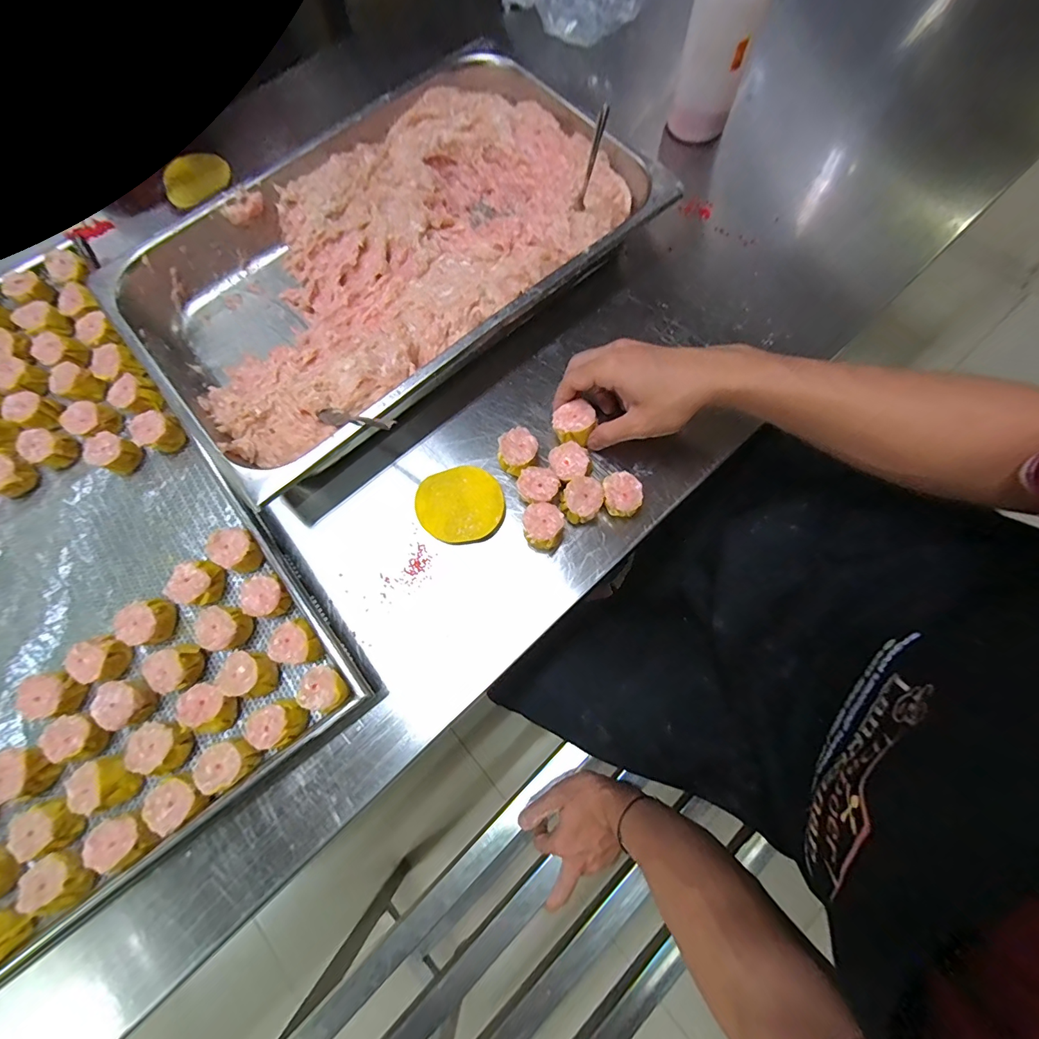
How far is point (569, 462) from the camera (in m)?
0.417
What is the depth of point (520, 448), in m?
0.422
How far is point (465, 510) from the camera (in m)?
0.428
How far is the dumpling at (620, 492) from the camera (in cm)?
42.6
